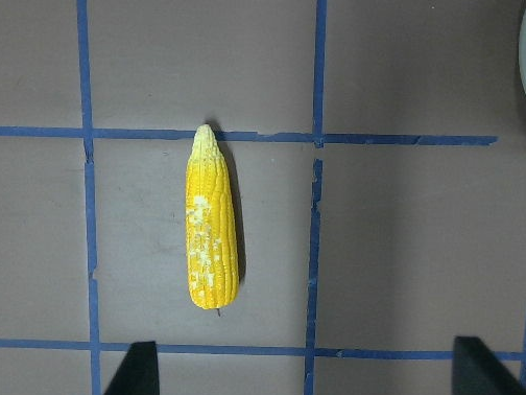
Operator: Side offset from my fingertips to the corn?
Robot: Left 2.7 inches.
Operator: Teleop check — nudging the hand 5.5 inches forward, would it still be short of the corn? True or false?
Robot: True.
